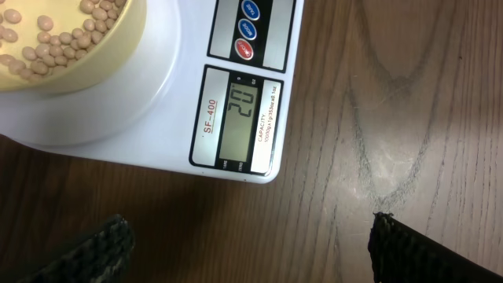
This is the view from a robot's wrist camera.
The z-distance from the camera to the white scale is 17.0 cm.
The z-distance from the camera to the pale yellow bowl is 11.9 cm.
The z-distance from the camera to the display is 17.5 cm.
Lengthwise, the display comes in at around 5.1 cm.
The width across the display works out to 1.9 cm.
